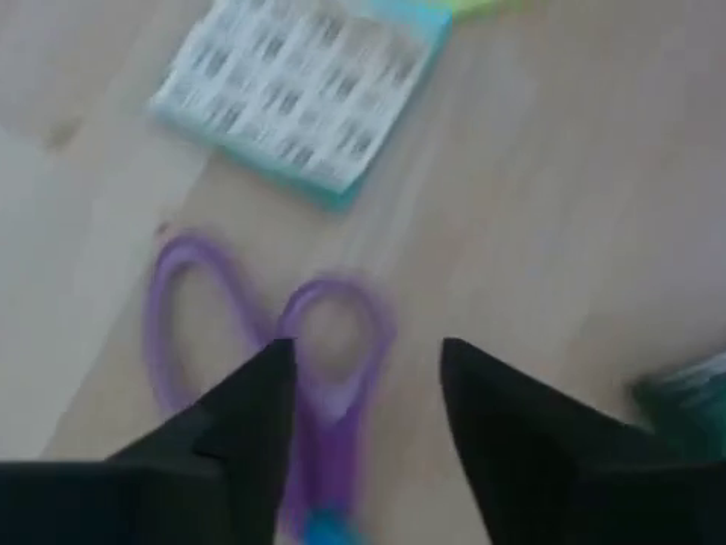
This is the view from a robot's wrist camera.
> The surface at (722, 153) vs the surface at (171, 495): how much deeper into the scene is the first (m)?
About 0.142 m
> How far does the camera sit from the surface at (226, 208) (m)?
About 0.167 m
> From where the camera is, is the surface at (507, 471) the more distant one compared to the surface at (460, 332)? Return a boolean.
False
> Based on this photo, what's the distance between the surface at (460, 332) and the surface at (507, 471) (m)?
About 0.091 m
